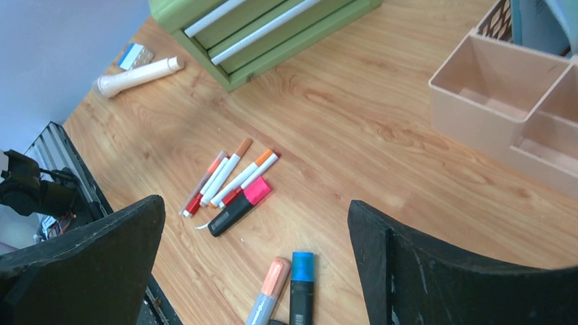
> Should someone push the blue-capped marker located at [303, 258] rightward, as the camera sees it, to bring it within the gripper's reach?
No.
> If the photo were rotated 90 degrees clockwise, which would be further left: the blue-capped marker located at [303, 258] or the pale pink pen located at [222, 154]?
The blue-capped marker.
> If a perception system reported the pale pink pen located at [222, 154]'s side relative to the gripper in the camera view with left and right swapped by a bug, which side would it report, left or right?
Right.
